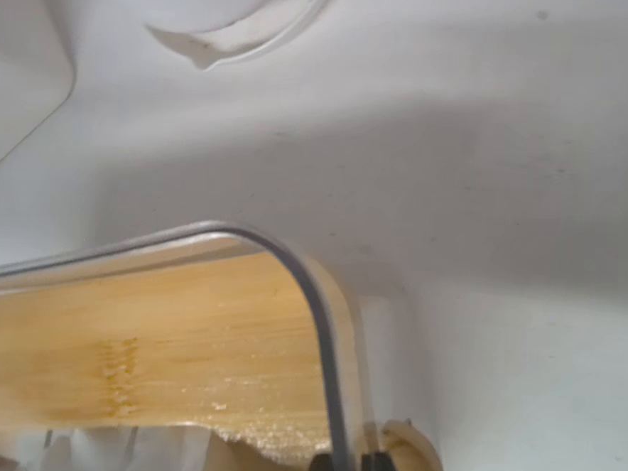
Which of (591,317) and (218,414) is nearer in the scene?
(218,414)

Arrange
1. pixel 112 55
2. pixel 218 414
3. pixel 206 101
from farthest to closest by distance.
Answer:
pixel 112 55, pixel 206 101, pixel 218 414

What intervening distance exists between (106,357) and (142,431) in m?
0.021

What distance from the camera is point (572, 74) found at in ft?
0.561

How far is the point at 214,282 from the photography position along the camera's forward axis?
123 millimetres

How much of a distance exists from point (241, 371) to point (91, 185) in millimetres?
176

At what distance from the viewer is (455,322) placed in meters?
0.183

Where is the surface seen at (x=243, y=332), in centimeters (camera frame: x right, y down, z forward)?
(-1.7, 2.2, 12.0)

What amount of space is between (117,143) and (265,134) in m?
0.085

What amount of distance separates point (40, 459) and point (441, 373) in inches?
5.18

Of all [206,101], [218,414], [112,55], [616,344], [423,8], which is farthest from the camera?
[112,55]

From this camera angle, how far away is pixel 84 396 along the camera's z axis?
13.7cm

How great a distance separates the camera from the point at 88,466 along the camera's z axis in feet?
0.447

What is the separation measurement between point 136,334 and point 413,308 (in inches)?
4.07

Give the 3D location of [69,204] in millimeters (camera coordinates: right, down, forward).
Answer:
(-127, -16, 261)

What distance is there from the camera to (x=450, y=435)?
18.1 cm

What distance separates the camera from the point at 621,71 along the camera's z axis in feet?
0.541

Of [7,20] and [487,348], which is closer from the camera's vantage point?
[487,348]

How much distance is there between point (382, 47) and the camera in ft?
0.657

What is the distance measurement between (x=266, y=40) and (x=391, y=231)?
0.100m

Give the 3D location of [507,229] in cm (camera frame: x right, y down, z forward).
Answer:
(7.4, -0.2, 17.7)

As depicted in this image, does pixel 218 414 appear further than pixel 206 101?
No

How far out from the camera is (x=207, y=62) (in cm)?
23.3
